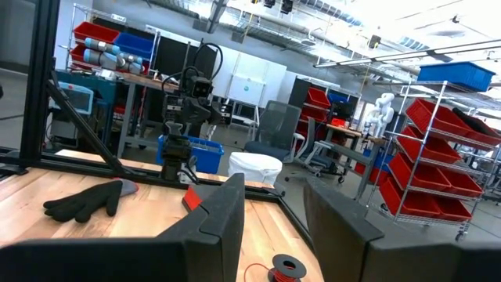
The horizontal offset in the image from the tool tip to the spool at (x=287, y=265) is 5.8 cm right.
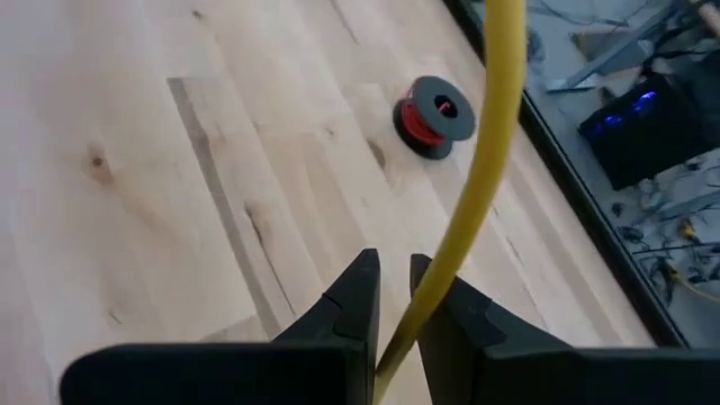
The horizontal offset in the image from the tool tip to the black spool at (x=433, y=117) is 4.8 cm right.
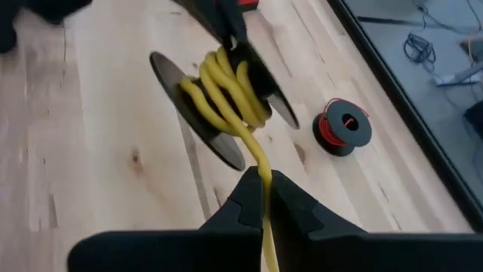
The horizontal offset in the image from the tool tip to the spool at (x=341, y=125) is 10.8 cm right.
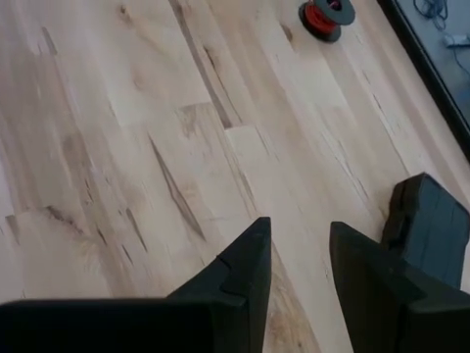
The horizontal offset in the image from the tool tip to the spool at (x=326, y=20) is 5.7 cm right.
